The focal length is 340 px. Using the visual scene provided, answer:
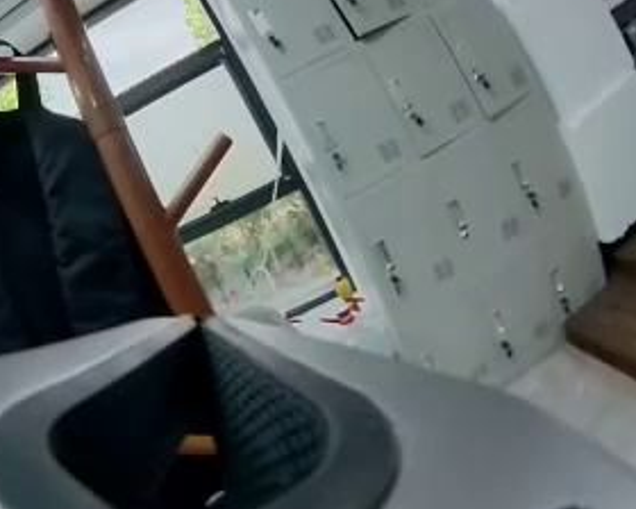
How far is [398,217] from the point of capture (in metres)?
1.17

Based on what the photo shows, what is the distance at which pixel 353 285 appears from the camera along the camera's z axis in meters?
1.94

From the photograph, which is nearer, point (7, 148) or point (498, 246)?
point (7, 148)

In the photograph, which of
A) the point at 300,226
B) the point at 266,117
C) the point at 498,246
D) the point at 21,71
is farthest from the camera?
the point at 300,226

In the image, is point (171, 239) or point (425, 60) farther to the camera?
point (425, 60)

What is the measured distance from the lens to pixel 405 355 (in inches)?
50.83

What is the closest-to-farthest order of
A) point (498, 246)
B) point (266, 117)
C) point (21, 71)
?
1. point (21, 71)
2. point (498, 246)
3. point (266, 117)

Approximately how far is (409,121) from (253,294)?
49.78 inches

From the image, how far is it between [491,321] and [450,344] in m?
0.17

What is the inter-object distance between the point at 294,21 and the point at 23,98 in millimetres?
1005

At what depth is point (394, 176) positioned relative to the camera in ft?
3.73

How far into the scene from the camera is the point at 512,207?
48.85 inches

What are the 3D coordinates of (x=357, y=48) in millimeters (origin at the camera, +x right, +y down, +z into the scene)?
(166, -657, 1022)

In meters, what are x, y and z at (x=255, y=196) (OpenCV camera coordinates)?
(-0.324, -0.300, 1.800)

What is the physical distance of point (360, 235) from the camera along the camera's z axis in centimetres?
116.2

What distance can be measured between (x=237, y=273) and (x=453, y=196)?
1.19m

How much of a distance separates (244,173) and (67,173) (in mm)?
1585

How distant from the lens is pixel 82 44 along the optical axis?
0.673ft

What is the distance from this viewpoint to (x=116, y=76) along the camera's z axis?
5.074 feet

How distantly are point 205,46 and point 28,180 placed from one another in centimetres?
171.8

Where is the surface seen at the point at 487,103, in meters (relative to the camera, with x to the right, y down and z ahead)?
(0.622, -0.484, 1.141)

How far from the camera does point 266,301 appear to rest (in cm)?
198.0

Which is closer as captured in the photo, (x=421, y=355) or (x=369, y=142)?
(x=369, y=142)
